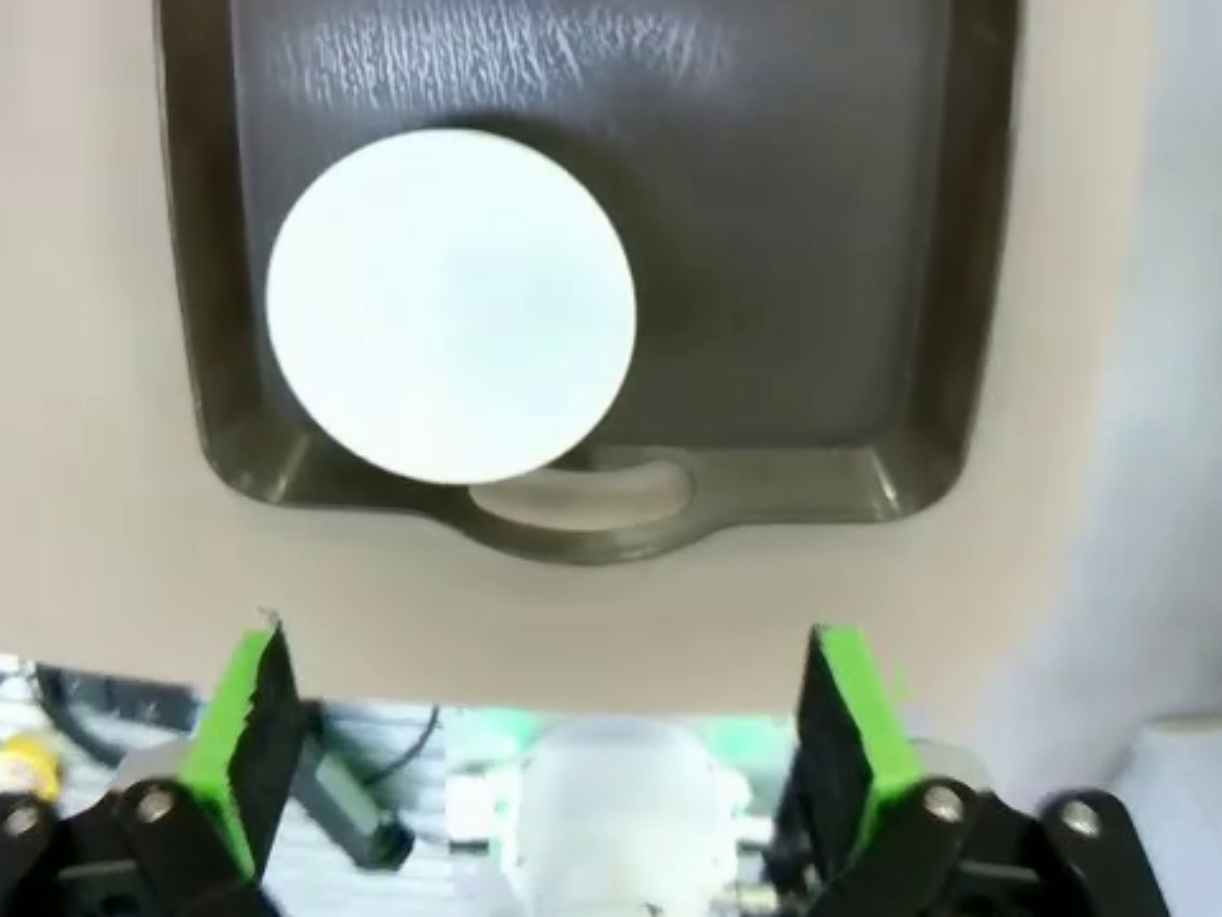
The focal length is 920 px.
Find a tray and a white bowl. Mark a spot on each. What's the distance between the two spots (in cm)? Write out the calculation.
Tray: pixel (762, 36), depth ~ 29.0 cm
White bowl: pixel (451, 286), depth ~ 27.4 cm
Difference in the image plane ~ 13.4 cm
Depth difference = 29.0 - 27.4 = 1.6 cm
Total distance = sqrt(difference in the image plane**2 + depth difference**2) = sqrt(13.4**2 + 1.6**2) = 13.5 cm
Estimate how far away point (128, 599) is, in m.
0.41
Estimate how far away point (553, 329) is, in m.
0.28
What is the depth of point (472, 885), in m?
0.67
